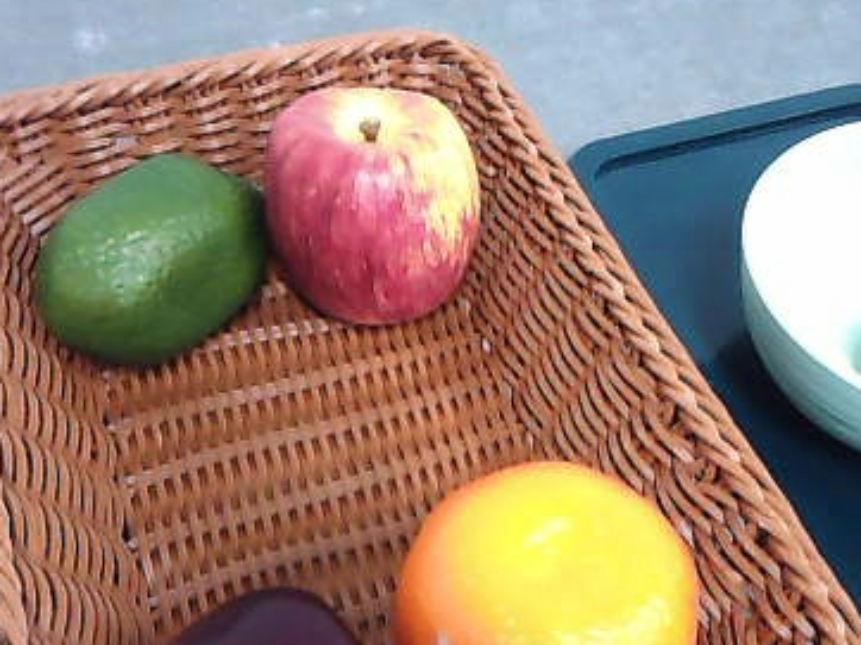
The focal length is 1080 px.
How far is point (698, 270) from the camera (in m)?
0.419
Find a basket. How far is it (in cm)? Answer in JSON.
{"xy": [127, 498], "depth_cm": 33.2}
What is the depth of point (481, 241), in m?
0.383
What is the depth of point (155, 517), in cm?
32.9
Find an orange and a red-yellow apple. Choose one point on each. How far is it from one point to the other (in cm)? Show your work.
Orange: pixel (545, 570), depth ≈ 25.4 cm
Red-yellow apple: pixel (369, 165), depth ≈ 32.6 cm
Offset in the image plane ≈ 12.3 cm
Depth offset = 32.6 - 25.4 = 7.2 cm
Distance = sqrt(offset in the image plane^2 + depth offset^2) = sqrt(12.3^2 + 7.2^2) = 14.3 cm
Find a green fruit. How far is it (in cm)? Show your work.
Position in the image: (153, 260)
Edges: (52, 327), (256, 191)
Size in pixels = sqrt((256 - 52)^2 + (327 - 191)^2) = 245 px
Actual size ≈ 7.8 cm
Distance = focal length * actual size / size in pixels = 1080 * 7.8 / 245 = 34.4 cm
